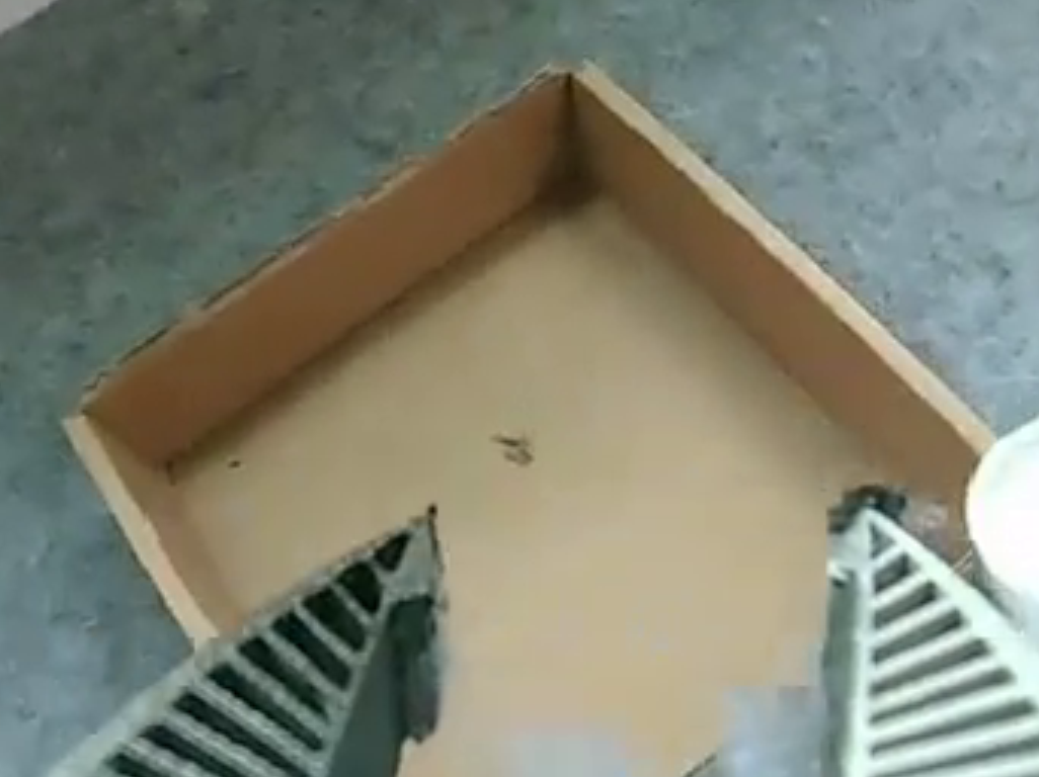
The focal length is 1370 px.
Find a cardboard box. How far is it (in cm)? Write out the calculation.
Pixel: (557, 338)
Opposite edges: (295, 245), (721, 727)
Span in the image = sqrt((721 - 295)^2 + (727 - 245)^2) = 643 px
Actual span: about 15.0 cm
Distance = focal length * actual span / span in the image = 1370 * 15.0 / 643 = 32.0 cm
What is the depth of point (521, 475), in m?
0.337
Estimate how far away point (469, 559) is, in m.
0.328
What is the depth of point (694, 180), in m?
0.316
